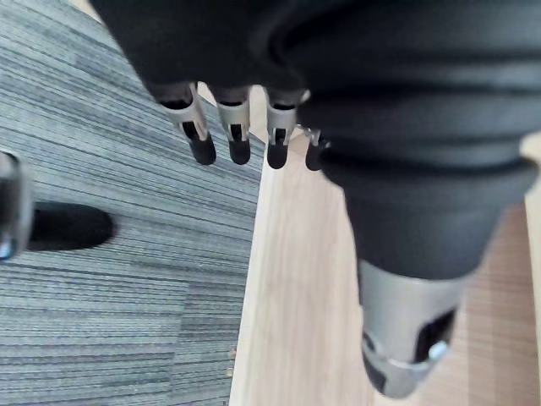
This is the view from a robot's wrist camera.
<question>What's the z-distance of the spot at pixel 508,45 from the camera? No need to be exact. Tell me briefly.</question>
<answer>Seen from the camera, the spot at pixel 508,45 lies at a depth of 4 cm.</answer>
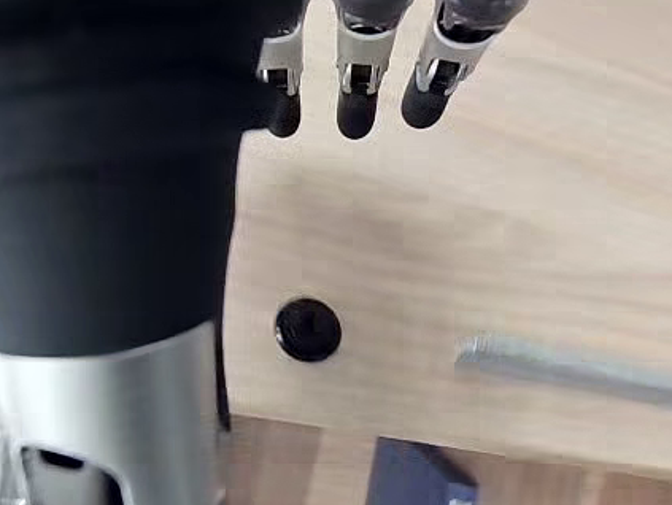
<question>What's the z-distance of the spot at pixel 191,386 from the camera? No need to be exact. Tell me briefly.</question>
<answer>Seen from the camera, the spot at pixel 191,386 lies at a depth of 7 cm.</answer>
